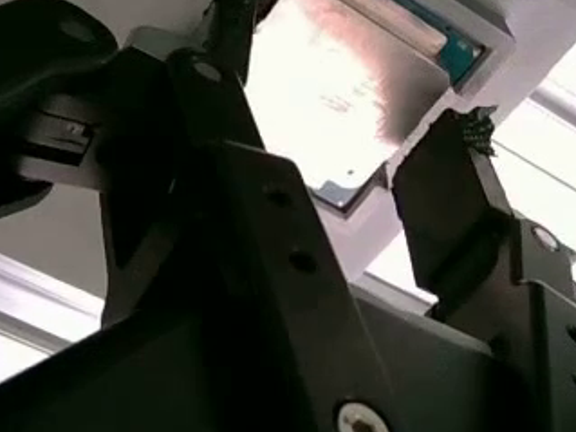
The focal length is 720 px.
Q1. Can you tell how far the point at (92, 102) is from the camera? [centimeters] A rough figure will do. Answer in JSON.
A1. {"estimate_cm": 10}

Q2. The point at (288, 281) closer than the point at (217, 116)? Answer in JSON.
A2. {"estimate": true}

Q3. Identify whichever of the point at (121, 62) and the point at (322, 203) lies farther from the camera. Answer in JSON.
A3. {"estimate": "point at (322, 203)"}

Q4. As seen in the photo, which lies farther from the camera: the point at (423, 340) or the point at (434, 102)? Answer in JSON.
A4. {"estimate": "point at (434, 102)"}

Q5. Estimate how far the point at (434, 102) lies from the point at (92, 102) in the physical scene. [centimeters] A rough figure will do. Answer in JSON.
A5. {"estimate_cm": 9}

